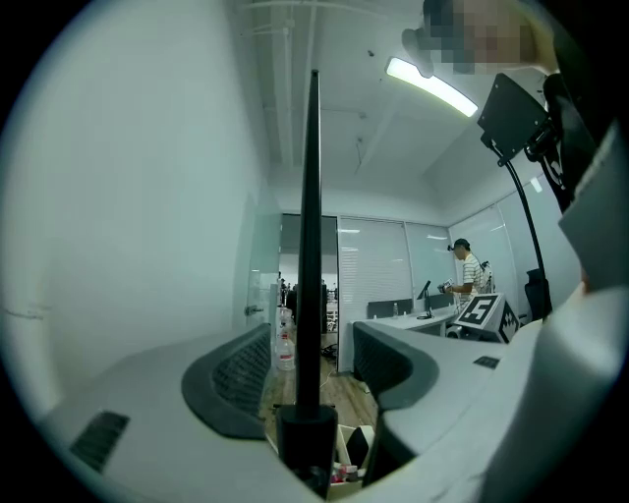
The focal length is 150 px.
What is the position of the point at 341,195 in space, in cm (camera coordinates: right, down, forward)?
(44.4, -88.4, 229.2)

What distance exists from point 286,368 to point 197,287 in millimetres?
1817

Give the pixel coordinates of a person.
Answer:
(470, 271)

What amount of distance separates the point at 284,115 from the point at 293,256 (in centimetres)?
192.7

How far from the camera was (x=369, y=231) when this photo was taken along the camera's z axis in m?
2.20

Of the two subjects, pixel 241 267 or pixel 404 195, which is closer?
pixel 241 267

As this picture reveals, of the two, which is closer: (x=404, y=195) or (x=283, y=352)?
(x=283, y=352)

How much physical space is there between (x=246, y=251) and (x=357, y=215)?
5.455 feet

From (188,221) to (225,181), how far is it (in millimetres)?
498

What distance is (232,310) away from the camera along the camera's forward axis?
1131 mm

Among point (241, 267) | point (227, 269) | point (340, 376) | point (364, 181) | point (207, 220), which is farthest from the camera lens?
point (364, 181)

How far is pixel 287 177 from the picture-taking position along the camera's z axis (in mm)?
2281

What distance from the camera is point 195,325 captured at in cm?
65.9

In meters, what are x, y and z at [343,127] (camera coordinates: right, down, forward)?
(0.444, -1.864, 1.833)

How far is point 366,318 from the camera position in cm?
190.0

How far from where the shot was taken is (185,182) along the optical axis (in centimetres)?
55.9

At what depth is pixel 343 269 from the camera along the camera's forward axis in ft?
6.69

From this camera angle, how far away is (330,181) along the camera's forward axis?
2.34 meters
